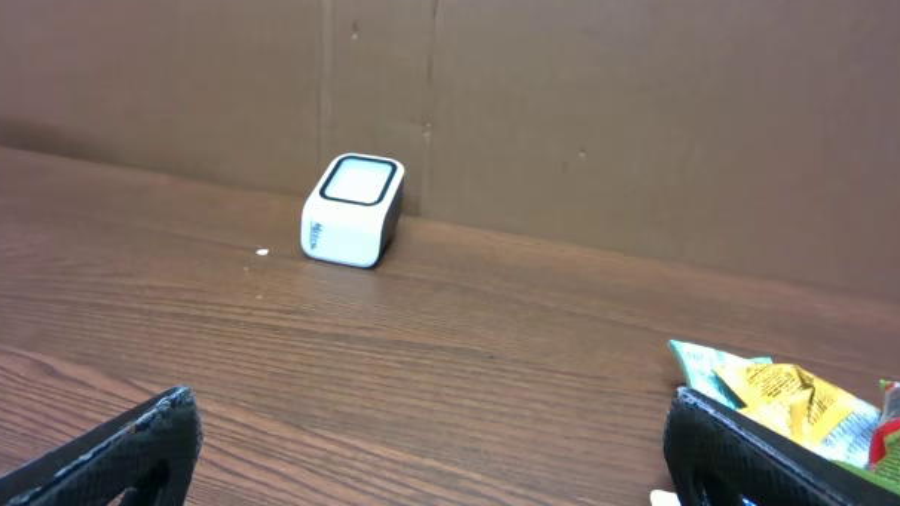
Closer to the TCP: the white barcode scanner at 352,204 or the pale green packet at 698,358?
Answer: The pale green packet.
